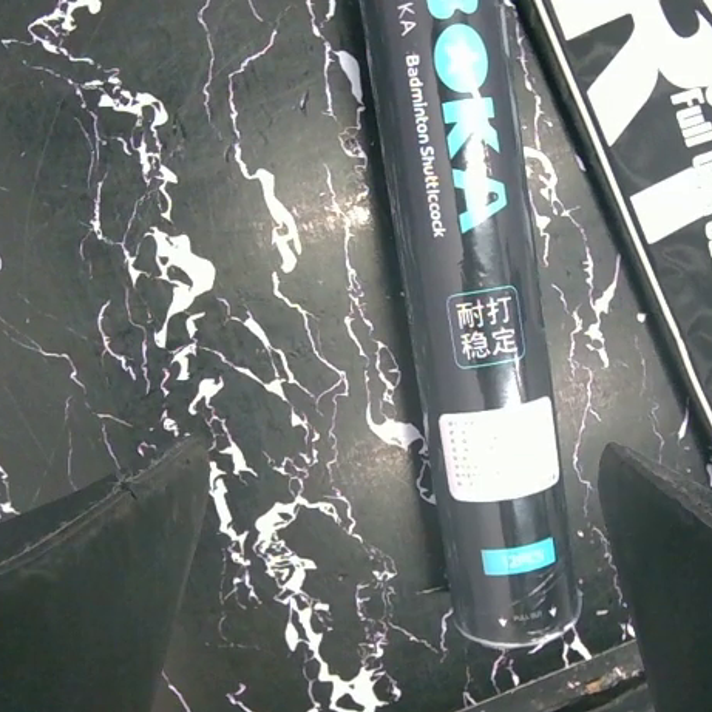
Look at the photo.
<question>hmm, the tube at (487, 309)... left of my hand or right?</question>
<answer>Right.</answer>
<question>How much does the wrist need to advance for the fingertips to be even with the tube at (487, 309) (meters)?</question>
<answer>0.135 m.</answer>
